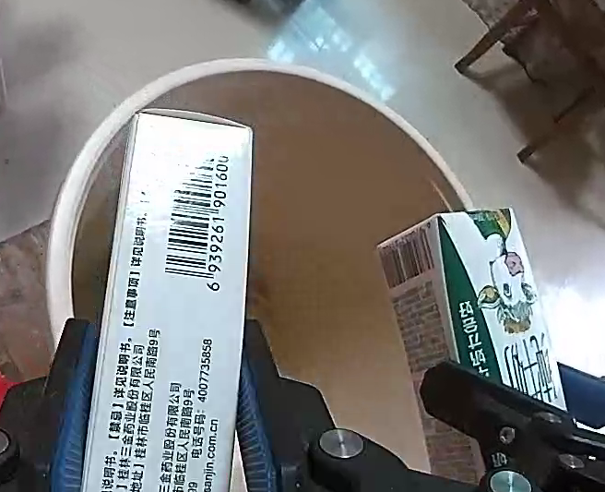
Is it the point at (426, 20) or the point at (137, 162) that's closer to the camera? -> The point at (137, 162) is closest.
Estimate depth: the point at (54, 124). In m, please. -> 0.99 meters, roughly.
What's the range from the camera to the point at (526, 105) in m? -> 1.87 meters or so.
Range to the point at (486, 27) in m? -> I'd estimate 1.95 meters.
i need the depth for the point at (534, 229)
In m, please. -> The camera is 1.62 meters from the point at (534, 229).
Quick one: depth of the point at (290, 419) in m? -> Close to 0.09 meters.
